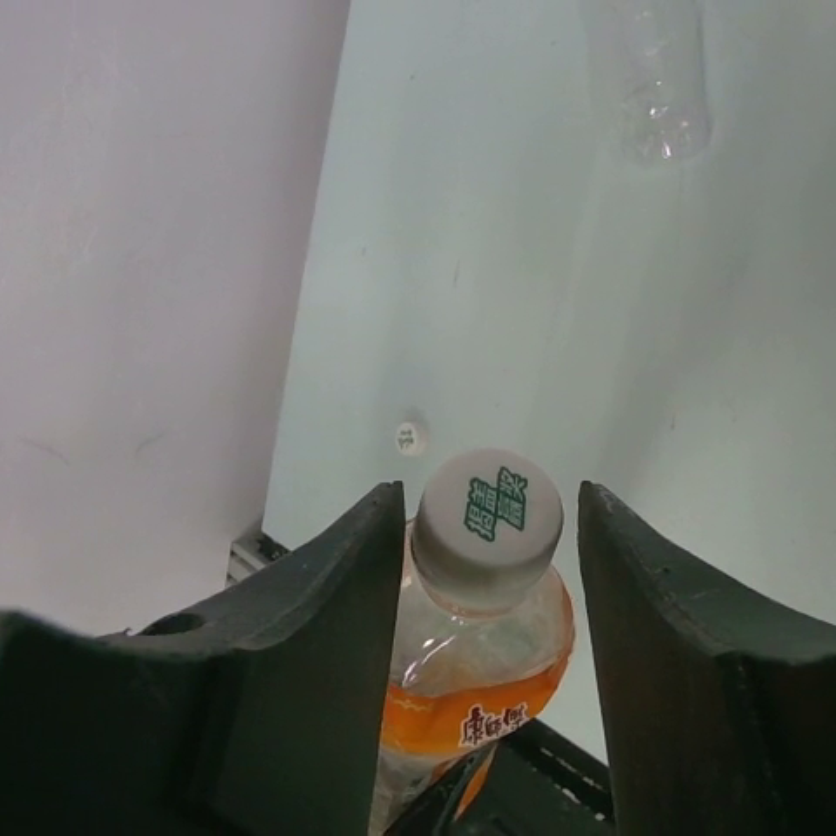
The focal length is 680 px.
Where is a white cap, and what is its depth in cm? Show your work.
Location: (490, 521)
Edge pixels: (461, 604), (512, 452)
Size in pixels = sqrt((512 - 461)**2 + (604 - 452)**2) = 160 px
True size ~ 3.3 cm
Distance from the camera = focal length * true size / size in pixels = 680 * 3.3 / 160 = 14.0 cm
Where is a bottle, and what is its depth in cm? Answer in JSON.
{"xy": [645, 42], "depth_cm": 46.7}
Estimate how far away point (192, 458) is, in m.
0.77
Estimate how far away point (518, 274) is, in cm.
53.6
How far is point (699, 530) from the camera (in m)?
0.42
